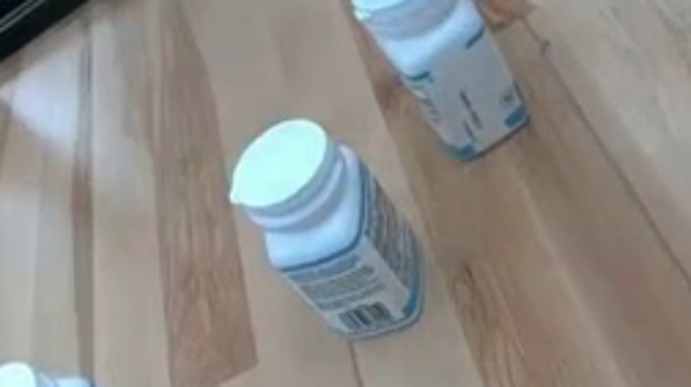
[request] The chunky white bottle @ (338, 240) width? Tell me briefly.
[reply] I'd estimate 0.050 m.
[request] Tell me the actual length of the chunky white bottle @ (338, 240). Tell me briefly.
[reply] About 0.092 m, I think.
